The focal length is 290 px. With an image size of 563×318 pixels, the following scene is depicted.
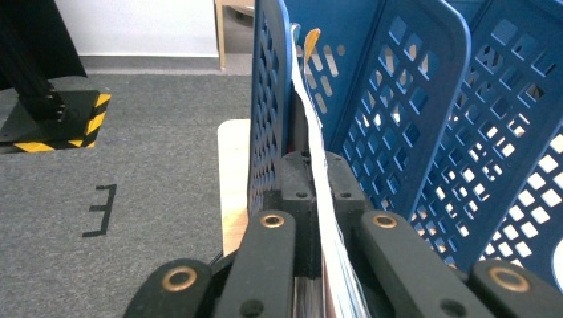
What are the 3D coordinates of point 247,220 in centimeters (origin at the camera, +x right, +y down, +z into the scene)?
(-4.3, 7.6, 35.8)

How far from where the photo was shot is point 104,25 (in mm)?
1336

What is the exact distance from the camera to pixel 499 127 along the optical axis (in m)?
0.202

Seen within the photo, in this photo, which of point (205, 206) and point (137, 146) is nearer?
point (205, 206)

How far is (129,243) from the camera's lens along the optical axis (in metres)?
0.962

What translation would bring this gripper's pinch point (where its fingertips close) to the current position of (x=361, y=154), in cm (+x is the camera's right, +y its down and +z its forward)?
(5.6, -1.1, 12.4)

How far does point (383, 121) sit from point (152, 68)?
1606 millimetres

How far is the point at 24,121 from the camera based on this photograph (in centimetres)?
121.7

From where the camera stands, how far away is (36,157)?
1130mm

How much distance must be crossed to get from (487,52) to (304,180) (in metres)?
0.205

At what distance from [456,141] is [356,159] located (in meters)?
0.084

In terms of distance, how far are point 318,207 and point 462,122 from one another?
8.20 inches

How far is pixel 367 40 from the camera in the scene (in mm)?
205

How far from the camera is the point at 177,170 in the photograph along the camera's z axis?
116.0cm

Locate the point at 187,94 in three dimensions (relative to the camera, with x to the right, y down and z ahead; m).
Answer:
(-0.474, -0.325, 1.449)

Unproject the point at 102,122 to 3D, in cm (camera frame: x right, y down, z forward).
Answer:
(-79.8, -16.3, 127.6)

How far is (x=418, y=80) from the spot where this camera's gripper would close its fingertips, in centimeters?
9.7

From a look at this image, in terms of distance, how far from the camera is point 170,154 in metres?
1.206

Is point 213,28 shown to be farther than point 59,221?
Yes

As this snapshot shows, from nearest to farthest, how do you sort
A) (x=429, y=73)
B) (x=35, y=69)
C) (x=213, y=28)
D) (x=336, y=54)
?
1. (x=429, y=73)
2. (x=336, y=54)
3. (x=35, y=69)
4. (x=213, y=28)

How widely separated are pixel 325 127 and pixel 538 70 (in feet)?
0.497

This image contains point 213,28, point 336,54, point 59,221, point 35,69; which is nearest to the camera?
point 336,54

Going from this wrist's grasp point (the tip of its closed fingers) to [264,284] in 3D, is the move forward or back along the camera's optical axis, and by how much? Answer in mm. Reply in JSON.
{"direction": "back", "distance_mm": 60}

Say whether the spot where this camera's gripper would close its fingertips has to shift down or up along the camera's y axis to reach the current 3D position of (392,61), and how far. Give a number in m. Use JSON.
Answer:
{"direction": "up", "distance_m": 0.071}

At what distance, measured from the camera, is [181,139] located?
1.264m

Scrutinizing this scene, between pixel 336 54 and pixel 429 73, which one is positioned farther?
pixel 336 54

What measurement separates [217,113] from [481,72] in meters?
1.275
